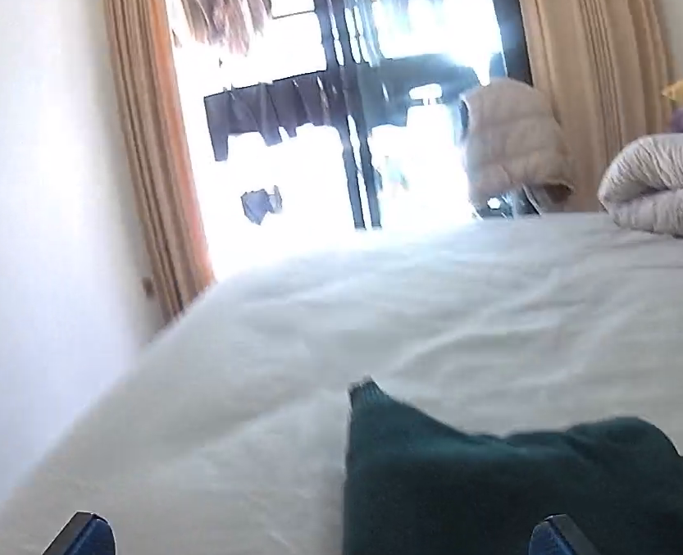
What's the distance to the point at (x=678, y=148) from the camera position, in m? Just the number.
1.132
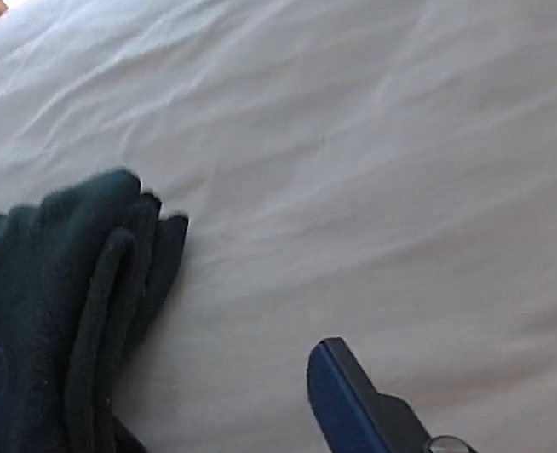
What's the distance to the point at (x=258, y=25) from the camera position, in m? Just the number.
0.502
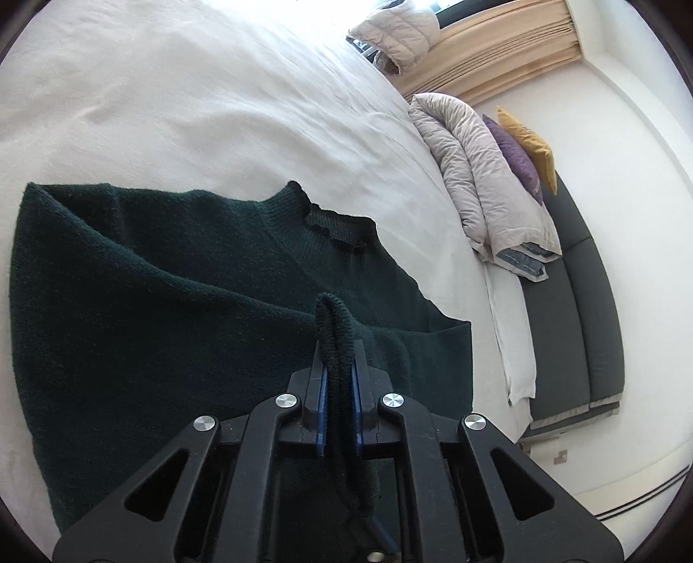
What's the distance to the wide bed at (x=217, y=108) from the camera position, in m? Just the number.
0.207
